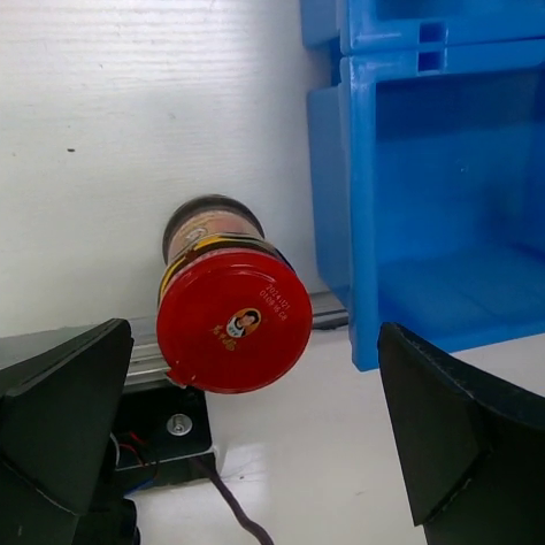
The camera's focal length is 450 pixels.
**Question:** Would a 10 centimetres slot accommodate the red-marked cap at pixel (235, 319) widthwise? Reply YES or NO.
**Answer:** YES.

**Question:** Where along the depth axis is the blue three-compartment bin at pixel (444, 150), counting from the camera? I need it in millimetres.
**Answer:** 316 millimetres or so.

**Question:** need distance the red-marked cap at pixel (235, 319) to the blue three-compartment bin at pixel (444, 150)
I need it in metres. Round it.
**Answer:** Best guess: 0.22 metres.

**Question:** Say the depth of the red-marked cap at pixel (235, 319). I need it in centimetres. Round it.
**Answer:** 19 centimetres, roughly.

